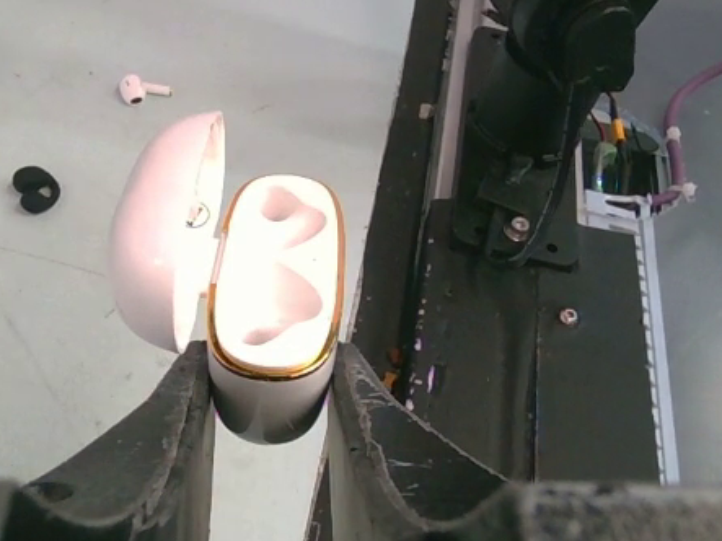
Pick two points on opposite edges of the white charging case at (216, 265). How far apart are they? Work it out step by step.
True size: about 4.2 cm
Endpoints: (121, 200), (335, 346)
Apparent size = sqrt((335 - 121)^2 + (346 - 200)^2) = 259 px
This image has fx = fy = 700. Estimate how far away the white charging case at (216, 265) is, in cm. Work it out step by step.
Distance from the camera = focal length * true size / apparent size = 700 * 4.2 / 259 = 11.4 cm
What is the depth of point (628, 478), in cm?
31.5
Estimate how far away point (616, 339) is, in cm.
35.7
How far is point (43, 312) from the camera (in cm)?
33.7
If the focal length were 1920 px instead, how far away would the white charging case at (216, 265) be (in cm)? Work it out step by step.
Distance from the camera = focal length * true size / apparent size = 1920 * 4.2 / 259 = 31.1 cm
